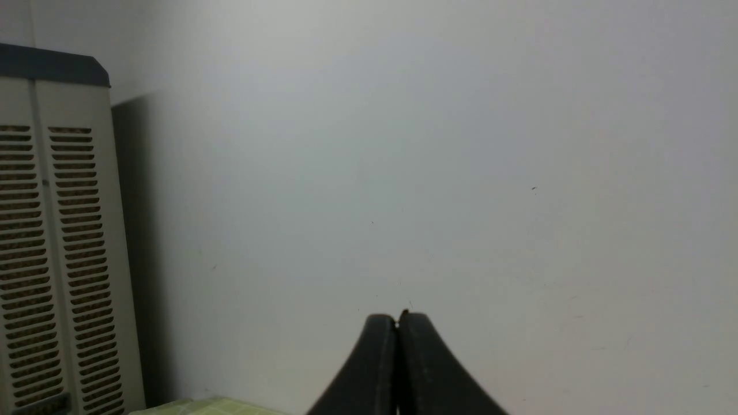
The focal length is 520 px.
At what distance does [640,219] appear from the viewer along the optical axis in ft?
1.90

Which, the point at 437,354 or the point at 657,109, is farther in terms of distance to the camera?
the point at 657,109

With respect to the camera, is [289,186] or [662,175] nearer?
[662,175]

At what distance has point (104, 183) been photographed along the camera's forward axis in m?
0.98

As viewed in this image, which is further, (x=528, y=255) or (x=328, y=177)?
(x=328, y=177)

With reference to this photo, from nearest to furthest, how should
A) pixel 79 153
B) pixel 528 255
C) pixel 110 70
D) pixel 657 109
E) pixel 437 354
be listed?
pixel 437 354 → pixel 657 109 → pixel 528 255 → pixel 79 153 → pixel 110 70

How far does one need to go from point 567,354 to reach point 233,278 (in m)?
0.62

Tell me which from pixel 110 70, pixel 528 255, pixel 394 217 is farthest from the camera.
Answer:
pixel 110 70

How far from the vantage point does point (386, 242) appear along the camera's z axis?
777 millimetres

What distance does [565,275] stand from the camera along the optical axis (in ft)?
2.09

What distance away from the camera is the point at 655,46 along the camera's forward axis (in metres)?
0.54

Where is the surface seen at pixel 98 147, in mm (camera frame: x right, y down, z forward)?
(-521, -129, 973)

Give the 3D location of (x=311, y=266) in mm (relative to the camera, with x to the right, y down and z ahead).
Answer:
(-115, 83, 874)

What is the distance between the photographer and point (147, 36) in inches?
40.68

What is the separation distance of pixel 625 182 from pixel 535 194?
3.98 inches

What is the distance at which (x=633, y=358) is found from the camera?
2.000 ft

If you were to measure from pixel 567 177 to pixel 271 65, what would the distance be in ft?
1.66

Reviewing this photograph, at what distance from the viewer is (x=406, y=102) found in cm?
72.0

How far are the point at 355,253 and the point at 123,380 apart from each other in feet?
1.89

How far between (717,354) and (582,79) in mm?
330

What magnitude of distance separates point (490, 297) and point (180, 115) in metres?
0.68

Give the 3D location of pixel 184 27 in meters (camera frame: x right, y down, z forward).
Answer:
(-0.360, -0.349, 0.967)

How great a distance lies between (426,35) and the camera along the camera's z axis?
27.17 inches
